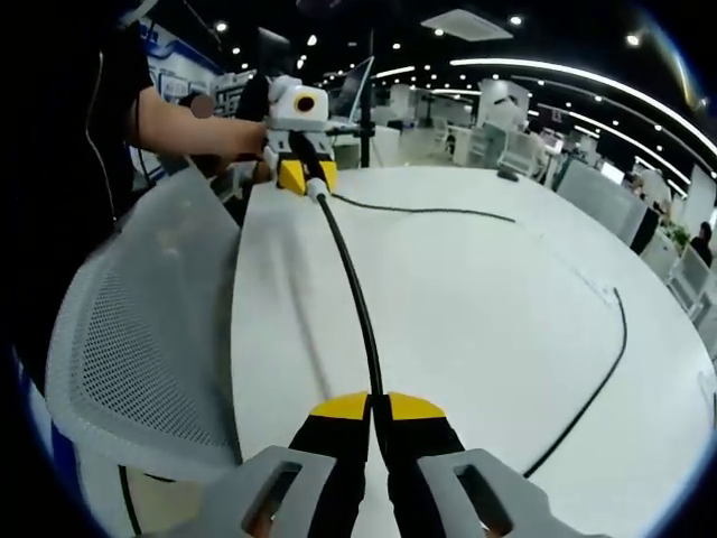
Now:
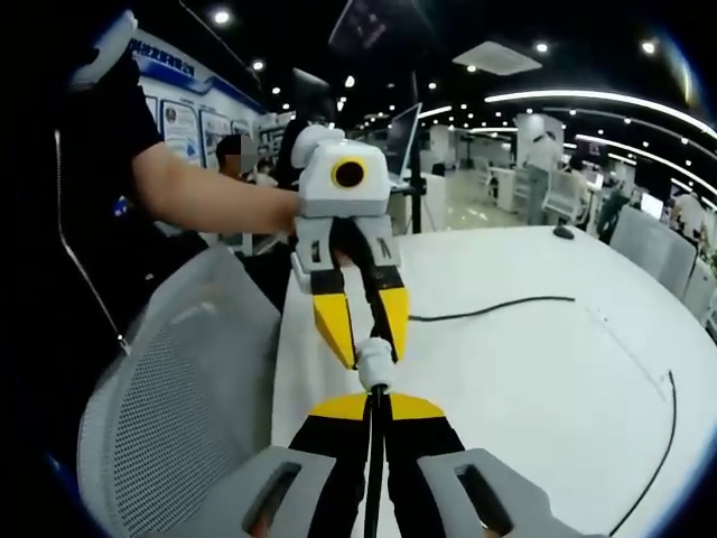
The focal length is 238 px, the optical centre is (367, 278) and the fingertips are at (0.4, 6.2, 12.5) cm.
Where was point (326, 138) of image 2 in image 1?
[290, 83]
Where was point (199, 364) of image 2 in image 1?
[172, 268]
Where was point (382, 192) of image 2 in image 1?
[324, 116]
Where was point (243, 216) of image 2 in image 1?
[220, 139]
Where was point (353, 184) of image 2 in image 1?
[307, 110]
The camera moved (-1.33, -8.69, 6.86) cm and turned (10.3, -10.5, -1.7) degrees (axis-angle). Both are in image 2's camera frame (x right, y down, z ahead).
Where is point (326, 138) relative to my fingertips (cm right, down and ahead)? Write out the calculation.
Same point in image 1: (290, 83)
Lens distortion: too large to triangulate
Depth ≈ 17.8 cm
Right of the camera ≈ -3.6 cm
Down from the camera ≈ -12.1 cm
From the fingertips = (right, down, depth) − fingertips = (-3.6, -12.1, 17.8) − (0.4, 6.2, 12.5) = (-4.0, -18.3, 5.3) cm
Would closing now pinch that exact spot? no
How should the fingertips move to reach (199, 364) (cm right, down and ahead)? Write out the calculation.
Same point in image 1: (172, 268)
Lens distortion: too large to triangulate
Depth ≈ 20.3 cm
Right of the camera ≈ -18.7 cm
Down from the camera ≈ 9.6 cm
From the fingertips = (right, down, depth) − fingertips = (-18.7, 9.6, 20.3) − (0.4, 6.2, 12.5) = (-19.1, 3.4, 7.8) cm
Would closing now pinch that exact spot? no
